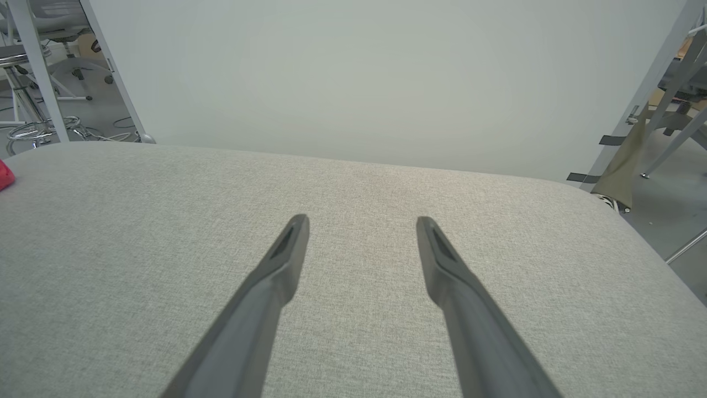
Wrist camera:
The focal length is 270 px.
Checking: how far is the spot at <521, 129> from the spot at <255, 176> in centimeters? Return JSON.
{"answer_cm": 53.2}
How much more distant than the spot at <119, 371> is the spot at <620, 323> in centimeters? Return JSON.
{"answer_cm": 4.7}
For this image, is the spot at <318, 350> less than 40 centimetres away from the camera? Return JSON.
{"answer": true}
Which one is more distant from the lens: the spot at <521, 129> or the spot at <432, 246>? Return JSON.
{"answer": "spot at <521, 129>"}
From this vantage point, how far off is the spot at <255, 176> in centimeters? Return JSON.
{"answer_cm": 39.8}
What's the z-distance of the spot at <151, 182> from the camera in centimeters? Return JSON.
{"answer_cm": 37.5}
